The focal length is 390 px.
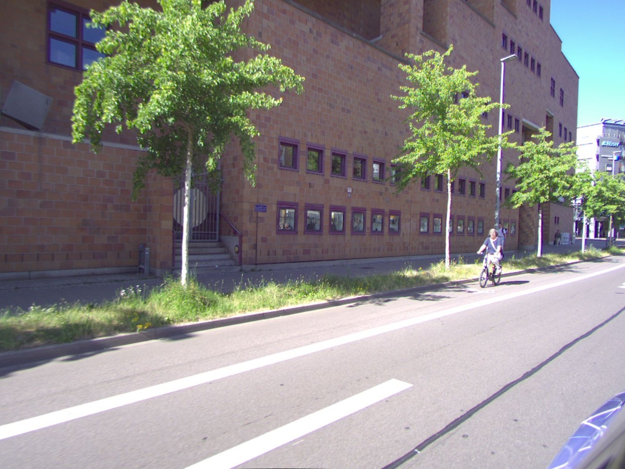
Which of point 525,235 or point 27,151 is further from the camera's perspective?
point 525,235

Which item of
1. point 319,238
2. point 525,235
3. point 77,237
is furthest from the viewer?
point 525,235

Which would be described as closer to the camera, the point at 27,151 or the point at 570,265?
the point at 27,151

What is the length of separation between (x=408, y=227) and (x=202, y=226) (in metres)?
9.02

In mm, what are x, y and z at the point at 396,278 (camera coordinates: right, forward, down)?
(2332, 11109, 1198)

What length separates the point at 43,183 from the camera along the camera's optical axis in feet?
28.2

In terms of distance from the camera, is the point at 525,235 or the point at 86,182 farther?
the point at 525,235

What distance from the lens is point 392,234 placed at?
1654 cm

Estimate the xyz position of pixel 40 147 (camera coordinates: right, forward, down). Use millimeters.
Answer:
(-6288, 8525, -1949)

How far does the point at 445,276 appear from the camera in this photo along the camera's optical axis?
12281mm

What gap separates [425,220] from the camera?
18.7 m

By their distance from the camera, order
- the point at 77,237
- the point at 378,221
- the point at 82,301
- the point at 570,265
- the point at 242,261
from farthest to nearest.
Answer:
1. the point at 570,265
2. the point at 378,221
3. the point at 242,261
4. the point at 77,237
5. the point at 82,301

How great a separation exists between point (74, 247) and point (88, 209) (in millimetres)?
977

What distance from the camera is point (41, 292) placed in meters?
7.22

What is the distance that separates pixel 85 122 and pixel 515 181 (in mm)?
25549

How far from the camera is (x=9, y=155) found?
26.7 feet

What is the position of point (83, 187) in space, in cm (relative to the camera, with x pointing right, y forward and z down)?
(-565, 918, -110)

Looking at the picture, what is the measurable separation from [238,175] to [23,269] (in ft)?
19.5

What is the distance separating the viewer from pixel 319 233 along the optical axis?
13.6 metres

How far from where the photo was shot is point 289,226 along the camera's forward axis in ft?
42.1

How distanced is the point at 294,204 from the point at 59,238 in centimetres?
678

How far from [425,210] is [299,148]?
8.09m

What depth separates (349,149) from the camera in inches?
569
